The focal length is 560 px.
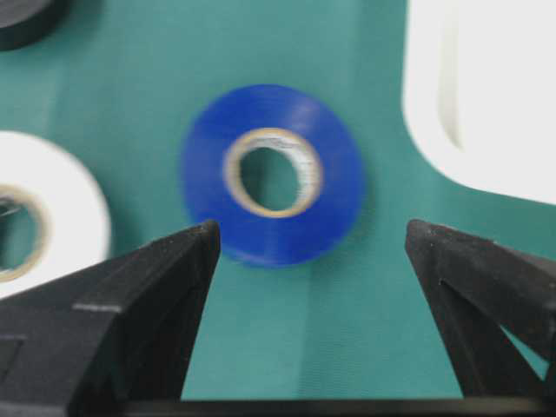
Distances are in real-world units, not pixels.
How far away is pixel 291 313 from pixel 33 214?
0.362 feet

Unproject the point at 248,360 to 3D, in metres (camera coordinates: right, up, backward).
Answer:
(-0.011, -0.058, -0.227)

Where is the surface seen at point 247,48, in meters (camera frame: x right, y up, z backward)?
(-0.012, 0.075, -0.253)

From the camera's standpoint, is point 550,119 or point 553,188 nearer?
point 553,188

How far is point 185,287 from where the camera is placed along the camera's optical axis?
0.405 feet

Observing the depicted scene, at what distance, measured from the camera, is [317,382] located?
231mm

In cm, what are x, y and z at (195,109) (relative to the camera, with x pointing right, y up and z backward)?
(-3.4, 4.6, -24.3)

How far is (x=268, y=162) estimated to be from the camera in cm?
24.5

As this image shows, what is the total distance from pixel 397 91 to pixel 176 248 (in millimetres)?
172

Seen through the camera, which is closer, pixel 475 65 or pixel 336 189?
pixel 336 189

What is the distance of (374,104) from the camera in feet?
0.850

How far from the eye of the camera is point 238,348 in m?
0.228

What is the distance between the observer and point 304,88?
25.4 cm

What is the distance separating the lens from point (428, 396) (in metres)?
0.238

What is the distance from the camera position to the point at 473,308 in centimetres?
12.6

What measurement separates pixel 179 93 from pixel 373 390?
0.493 ft

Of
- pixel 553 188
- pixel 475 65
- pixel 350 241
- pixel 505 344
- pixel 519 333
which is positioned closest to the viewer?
pixel 519 333

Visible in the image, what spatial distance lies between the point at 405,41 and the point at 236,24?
80 mm

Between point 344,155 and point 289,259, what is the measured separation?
4.9 centimetres

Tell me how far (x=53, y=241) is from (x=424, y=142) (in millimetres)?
143

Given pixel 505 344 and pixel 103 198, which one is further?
pixel 103 198

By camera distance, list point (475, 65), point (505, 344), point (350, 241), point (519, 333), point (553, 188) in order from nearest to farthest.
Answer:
point (519, 333)
point (505, 344)
point (553, 188)
point (350, 241)
point (475, 65)

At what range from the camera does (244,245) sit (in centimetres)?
21.7
